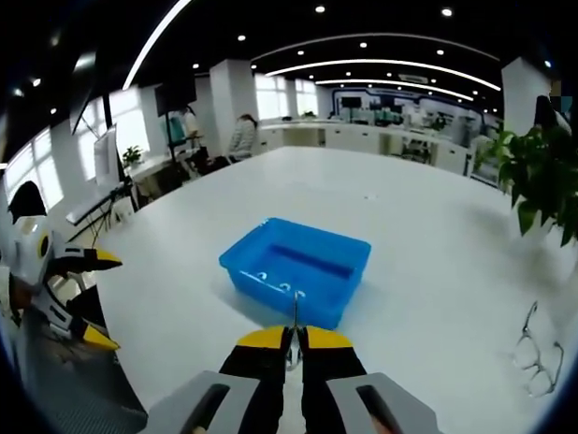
1. Checking: how far is the blue container @ [296, 267] from the surface at [298, 133]? Tell me briefly.
3.52 m or so.
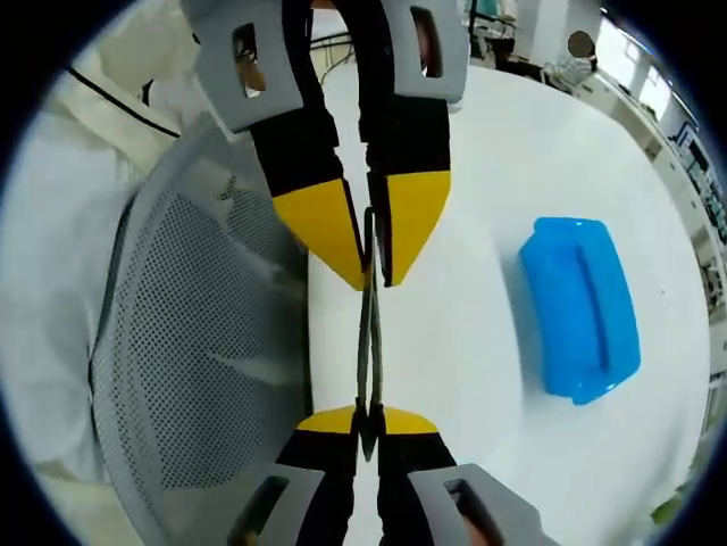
2. Checking: how far is the surface at [507, 179] from the surface at [418, 482]? Tell me briefly.
0.32 m or so.
